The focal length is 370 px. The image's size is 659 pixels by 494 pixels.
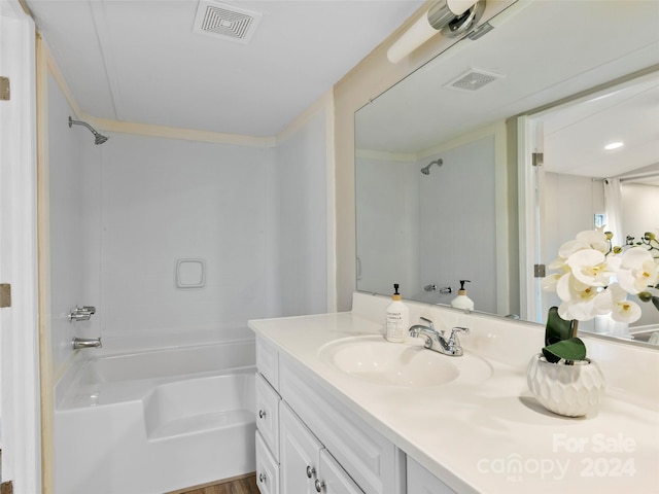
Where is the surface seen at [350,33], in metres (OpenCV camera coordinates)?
(0.09, -0.91, 1.59)

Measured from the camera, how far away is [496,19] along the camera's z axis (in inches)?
45.0

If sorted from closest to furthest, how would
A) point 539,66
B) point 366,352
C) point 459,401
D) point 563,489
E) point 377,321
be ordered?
point 563,489
point 459,401
point 539,66
point 366,352
point 377,321

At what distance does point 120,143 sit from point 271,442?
2.34m

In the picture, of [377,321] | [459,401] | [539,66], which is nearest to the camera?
[459,401]

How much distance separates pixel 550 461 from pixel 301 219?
2.19 meters

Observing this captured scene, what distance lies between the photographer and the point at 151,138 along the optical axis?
279 cm

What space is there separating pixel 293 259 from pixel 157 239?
105cm

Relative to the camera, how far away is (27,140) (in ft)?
4.88

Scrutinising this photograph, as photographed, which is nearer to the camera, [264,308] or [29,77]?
[29,77]

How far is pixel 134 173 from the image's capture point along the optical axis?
274 cm

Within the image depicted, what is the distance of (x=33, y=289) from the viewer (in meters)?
1.51

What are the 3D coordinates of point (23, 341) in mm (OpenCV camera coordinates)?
(-1233, 379, 1499)

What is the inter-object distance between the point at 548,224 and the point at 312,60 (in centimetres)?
135

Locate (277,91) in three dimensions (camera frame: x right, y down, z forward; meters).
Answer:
(-0.30, -0.91, 2.17)

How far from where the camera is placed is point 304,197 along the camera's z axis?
2.57m

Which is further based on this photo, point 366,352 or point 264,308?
point 264,308

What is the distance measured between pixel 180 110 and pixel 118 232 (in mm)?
985

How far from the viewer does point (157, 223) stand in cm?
281

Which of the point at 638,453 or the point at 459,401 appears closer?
the point at 638,453

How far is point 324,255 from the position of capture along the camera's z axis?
2.27 m

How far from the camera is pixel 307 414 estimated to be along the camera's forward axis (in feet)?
3.62

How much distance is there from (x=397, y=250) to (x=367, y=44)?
94cm
